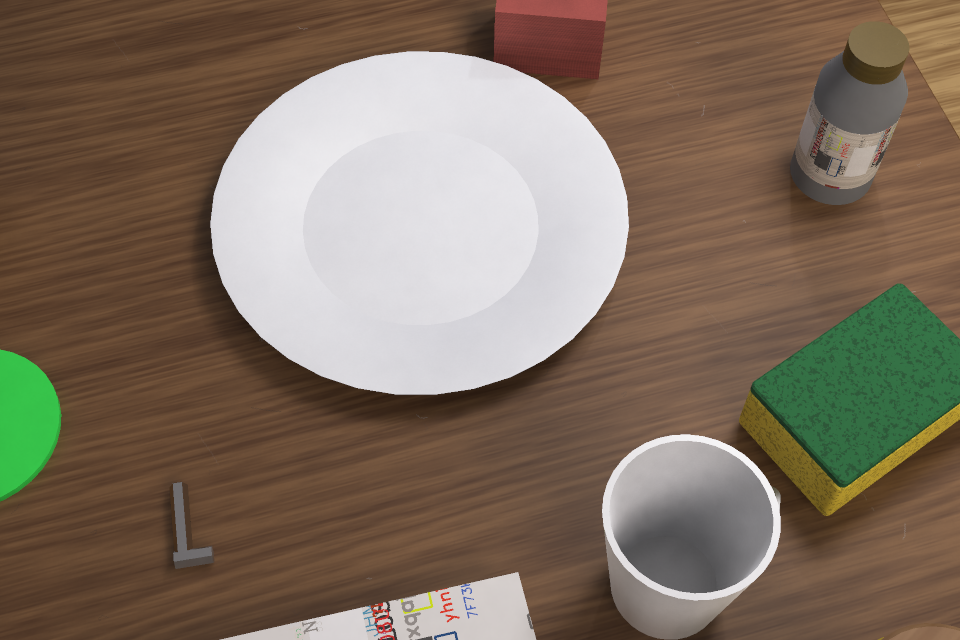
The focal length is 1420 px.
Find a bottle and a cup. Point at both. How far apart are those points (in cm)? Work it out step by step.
Bottle: at (852, 116), depth: about 71.8 cm
Cup: at (685, 532), depth: about 66.9 cm
Difference across the image: about 22.3 cm
Depth difference = 71.8 - 66.9 = 4.9 cm
Straight-line distance = sqrt(difference across the image^2 + depth difference^2) = sqrt(22.3^2 + 4.9^2) = 22.8 cm
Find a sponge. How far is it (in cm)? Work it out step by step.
Position in the image: (858, 398)
Edges: (774, 461), (950, 331)
Span in pixels = sqrt((950 - 774)^2 + (461 - 331)^2) = 219 px
Actual span: about 10.7 cm
Depth = focal length * actual span / span in pixels = 1420 * 10.7 / 219 = 69.4 cm
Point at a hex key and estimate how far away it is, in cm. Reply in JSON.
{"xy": [184, 531], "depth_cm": 67.0}
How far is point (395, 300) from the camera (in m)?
0.741
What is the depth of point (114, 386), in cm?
71.8
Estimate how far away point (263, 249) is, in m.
0.748
